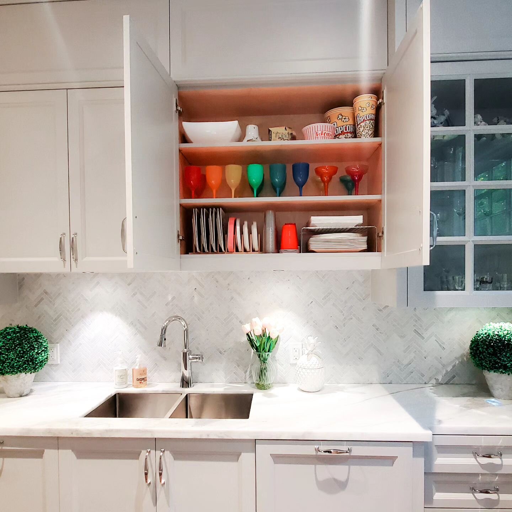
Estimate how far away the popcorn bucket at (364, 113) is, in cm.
163.1
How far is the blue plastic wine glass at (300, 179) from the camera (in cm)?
169.6
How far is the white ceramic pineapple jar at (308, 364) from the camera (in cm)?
172.0
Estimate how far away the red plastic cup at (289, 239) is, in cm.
170.1
